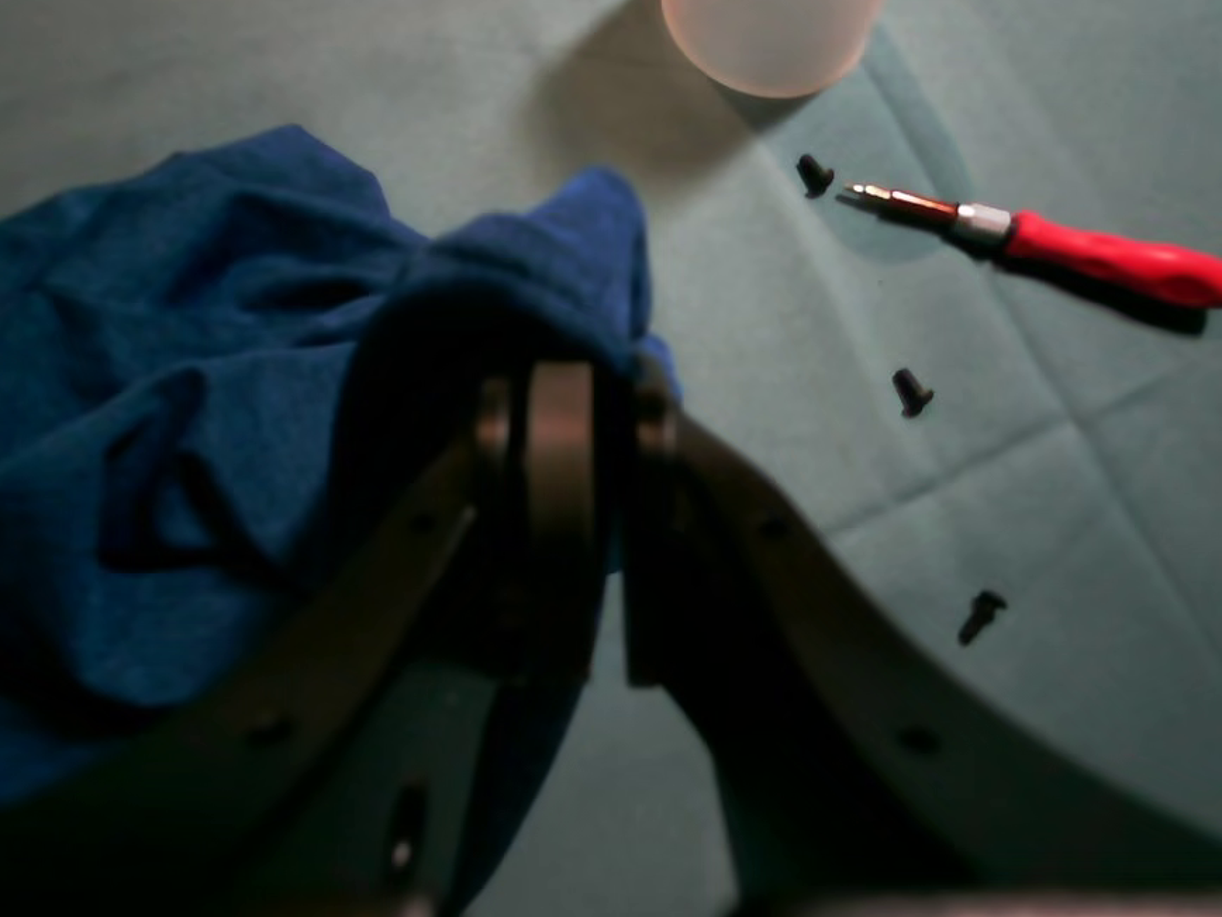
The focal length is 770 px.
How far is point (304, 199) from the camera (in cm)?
23.3
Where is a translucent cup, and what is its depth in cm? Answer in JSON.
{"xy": [772, 3], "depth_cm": 25.6}
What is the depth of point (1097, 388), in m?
0.28
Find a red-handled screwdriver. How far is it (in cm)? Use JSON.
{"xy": [1173, 275], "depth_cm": 27.8}
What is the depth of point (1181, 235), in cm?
29.9
